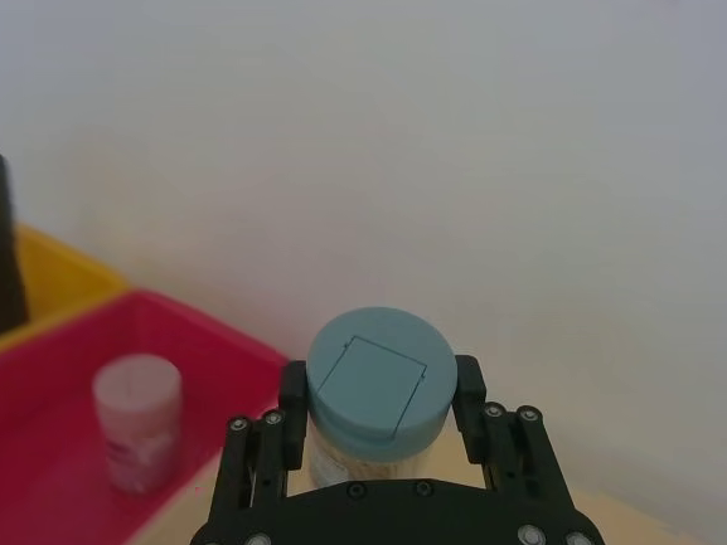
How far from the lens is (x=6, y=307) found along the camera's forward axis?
0.406m

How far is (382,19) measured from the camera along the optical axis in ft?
1.091

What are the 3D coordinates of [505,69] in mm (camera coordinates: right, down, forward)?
(90, -128, 311)

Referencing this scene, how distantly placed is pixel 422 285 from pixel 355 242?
0.209ft

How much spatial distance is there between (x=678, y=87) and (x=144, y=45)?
16.11 inches

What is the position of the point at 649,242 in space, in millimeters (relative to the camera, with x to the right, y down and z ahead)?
(179, -19, 310)

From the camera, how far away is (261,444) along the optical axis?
14.0 cm

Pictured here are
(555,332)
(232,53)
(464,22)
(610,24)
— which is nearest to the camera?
(610,24)

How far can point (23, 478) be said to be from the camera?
326 mm

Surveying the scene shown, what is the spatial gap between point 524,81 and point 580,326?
0.557ft

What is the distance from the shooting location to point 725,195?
285mm

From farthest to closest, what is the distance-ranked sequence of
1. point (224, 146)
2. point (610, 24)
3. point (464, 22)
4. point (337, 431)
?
point (224, 146), point (464, 22), point (610, 24), point (337, 431)

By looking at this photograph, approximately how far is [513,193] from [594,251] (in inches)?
2.54

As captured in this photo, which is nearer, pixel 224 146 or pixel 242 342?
pixel 242 342

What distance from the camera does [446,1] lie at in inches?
12.27

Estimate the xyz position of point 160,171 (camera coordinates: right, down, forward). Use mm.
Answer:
(-194, -96, 469)

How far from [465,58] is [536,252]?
0.137 m

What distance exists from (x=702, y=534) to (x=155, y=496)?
1.264 feet

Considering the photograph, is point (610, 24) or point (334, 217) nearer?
point (610, 24)

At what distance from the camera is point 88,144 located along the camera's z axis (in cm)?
50.1

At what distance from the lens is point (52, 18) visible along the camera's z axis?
463 millimetres

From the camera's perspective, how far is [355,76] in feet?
1.162

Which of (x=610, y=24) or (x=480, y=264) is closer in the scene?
(x=610, y=24)
